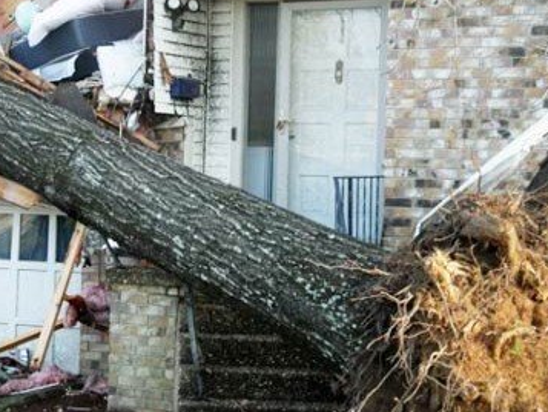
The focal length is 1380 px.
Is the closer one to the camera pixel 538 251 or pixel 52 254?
pixel 538 251

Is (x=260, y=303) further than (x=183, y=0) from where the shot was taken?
No

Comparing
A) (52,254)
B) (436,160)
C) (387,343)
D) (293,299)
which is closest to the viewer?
(387,343)

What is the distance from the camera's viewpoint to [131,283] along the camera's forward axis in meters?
10.9

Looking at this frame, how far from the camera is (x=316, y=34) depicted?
11987 millimetres

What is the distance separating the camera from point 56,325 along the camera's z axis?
38.7 feet

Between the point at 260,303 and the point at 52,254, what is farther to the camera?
the point at 52,254

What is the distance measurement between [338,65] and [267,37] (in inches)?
26.6

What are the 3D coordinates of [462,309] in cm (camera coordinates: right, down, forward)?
(83, 46, 613)

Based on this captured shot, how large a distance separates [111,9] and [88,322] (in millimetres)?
2769

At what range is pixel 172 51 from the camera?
454 inches

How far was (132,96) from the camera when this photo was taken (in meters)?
11.5

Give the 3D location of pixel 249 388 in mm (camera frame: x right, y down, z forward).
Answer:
(-178, 1325, 9998)

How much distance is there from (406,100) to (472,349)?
4581mm

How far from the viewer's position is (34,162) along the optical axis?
934 centimetres

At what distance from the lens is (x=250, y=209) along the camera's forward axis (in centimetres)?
860

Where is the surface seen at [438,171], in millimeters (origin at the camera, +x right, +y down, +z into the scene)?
(1227, -258, 10403)

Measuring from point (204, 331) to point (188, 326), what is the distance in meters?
0.14

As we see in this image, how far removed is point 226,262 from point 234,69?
12.9ft

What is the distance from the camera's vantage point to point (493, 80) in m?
10.3

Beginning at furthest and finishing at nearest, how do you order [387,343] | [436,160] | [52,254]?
[52,254]
[436,160]
[387,343]

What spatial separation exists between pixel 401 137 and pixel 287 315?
9.27 feet

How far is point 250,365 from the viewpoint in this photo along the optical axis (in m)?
10.1
